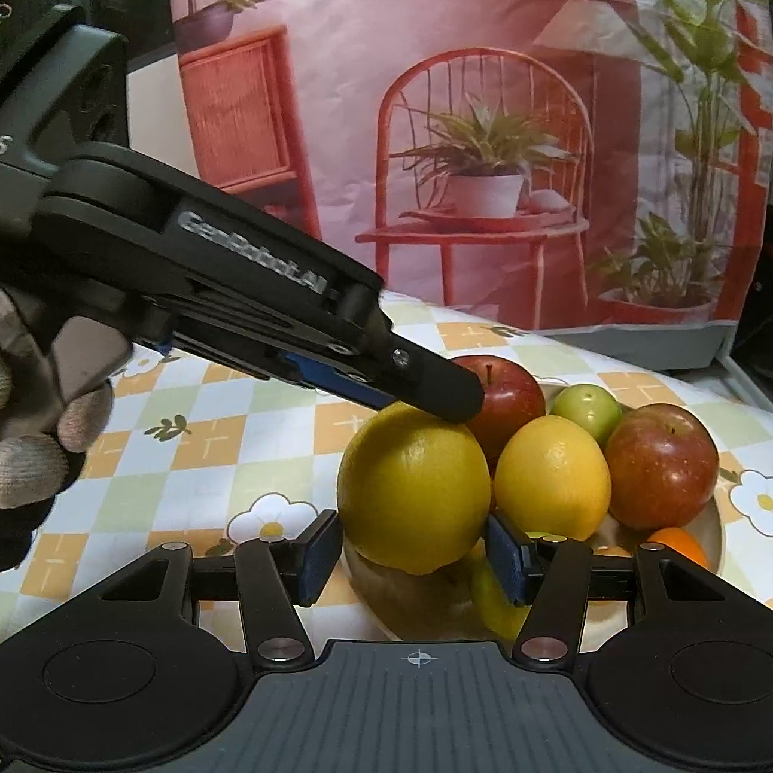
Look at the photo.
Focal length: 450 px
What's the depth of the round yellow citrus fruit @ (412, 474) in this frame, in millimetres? Estimated at 125 millimetres.
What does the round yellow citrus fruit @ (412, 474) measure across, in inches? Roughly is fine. It's about 2 inches across.
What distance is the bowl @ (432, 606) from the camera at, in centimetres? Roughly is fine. Roughly 19 centimetres.
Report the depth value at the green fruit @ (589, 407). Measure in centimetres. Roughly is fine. That's 23 centimetres.
